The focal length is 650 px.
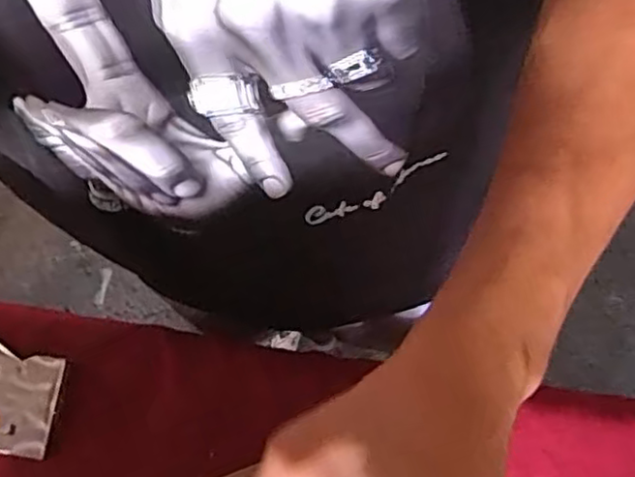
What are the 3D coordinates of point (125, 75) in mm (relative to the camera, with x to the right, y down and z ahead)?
(-67, -57, 238)

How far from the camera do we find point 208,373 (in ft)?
1.797

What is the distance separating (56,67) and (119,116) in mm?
30

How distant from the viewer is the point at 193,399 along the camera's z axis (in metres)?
0.538

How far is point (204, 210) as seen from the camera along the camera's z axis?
0.319 meters

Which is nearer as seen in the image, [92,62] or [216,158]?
[92,62]

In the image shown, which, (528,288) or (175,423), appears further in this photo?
(175,423)

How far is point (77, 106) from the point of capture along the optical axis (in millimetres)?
243

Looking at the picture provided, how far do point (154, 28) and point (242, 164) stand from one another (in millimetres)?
81

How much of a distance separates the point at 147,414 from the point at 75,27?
15.09 inches

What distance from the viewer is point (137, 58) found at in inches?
9.19

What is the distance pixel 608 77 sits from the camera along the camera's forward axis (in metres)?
0.223

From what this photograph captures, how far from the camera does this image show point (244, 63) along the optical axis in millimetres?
235

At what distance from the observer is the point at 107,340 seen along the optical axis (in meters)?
0.556

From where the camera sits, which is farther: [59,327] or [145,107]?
[59,327]

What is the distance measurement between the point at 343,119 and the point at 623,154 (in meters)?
0.107

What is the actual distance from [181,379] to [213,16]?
0.386 m

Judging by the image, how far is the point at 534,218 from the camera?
0.213 metres

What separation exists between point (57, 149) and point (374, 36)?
16.1 cm

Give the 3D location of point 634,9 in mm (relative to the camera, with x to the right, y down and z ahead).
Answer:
(109, -79, 222)

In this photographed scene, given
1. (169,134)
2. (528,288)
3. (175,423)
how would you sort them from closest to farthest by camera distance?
(528,288) < (169,134) < (175,423)

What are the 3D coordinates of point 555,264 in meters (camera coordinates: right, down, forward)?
(0.082, 0.009, 0.218)

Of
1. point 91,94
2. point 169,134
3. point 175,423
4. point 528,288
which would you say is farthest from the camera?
point 175,423
